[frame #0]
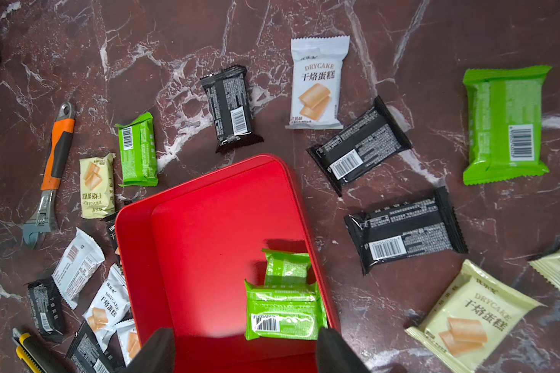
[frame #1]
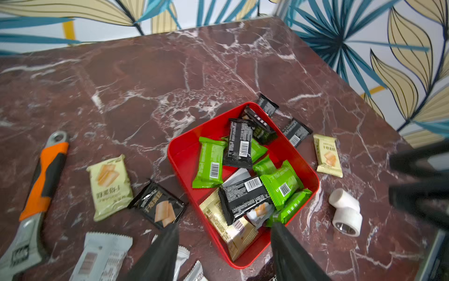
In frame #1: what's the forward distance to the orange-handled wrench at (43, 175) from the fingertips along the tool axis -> 11.3 cm
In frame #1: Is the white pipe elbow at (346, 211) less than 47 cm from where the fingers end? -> yes
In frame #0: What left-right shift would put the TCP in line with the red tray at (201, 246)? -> 5.0 cm to the left
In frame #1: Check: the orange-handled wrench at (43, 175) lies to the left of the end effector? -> yes
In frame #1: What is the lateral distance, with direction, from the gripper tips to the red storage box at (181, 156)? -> 7.7 cm to the left
